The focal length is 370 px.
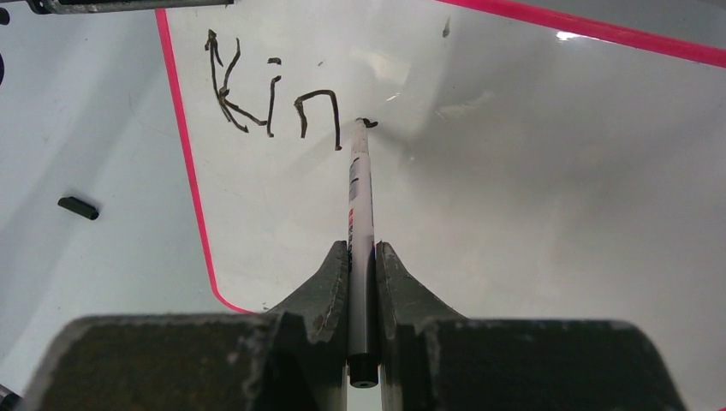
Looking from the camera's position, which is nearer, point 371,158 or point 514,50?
point 514,50

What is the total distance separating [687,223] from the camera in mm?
185

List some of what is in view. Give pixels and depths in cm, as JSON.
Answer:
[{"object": "marker", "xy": [360, 184], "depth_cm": 16.2}, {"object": "board", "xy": [531, 223], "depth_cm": 20.7}]

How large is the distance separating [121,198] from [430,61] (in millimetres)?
377

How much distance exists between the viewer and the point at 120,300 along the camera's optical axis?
1.241ft

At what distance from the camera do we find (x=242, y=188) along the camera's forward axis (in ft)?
0.79

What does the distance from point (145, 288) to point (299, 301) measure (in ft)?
1.20

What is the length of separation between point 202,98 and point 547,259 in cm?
22.2

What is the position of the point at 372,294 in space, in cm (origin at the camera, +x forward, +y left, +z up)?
(11.2, -0.2, -2.7)

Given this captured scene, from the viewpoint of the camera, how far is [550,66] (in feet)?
0.52

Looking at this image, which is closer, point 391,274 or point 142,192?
point 391,274

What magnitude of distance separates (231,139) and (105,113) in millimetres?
297

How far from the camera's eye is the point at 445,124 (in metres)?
0.18

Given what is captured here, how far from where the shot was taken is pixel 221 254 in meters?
0.29

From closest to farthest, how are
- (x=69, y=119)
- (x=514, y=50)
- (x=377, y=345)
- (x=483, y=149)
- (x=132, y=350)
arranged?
1. (x=132, y=350)
2. (x=377, y=345)
3. (x=514, y=50)
4. (x=483, y=149)
5. (x=69, y=119)

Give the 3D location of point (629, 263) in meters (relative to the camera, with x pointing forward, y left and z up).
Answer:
(0.207, -0.150, -0.032)

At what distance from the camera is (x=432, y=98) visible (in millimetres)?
179

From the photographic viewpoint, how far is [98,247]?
389 mm
